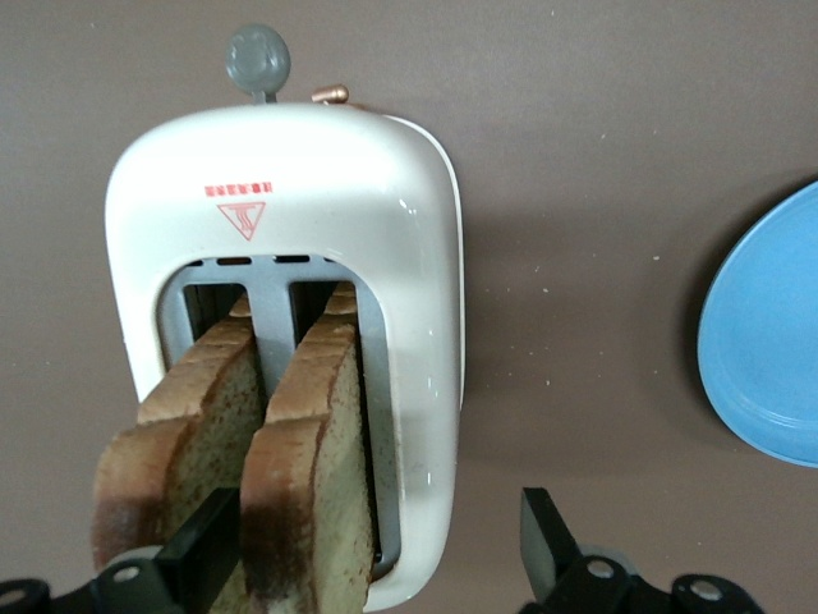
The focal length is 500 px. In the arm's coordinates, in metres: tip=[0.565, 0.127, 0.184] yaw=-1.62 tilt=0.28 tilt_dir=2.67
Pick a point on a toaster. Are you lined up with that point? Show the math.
Toaster: pixel (321, 166)
Going straight down, the gripper lands at: (396, 444)
Gap right in the image ~ -0.022 m
Gap up in the image ~ 0.105 m
Image right, in the arm's axes = (cos(yaw), sin(yaw)) = (cos(-1.62), sin(-1.62)) = (-0.049, -0.999)
Image up, in the arm's axes = (-sin(yaw), cos(yaw)) = (0.999, -0.049)
Move = gap right * image right + gap up * image up = -0.022 * (-0.049, -0.999) + 0.105 * (0.999, -0.049) = (0.106, 0.017) m
Goal = tip + move = (0.565, 0.127) + (0.106, 0.017) = (0.671, 0.144) m
Distance to move = sqrt(0.106**2 + 0.017**2) = 0.107 m
Lined up (within 0.02 m)? 0.107 >= 0.02, so no
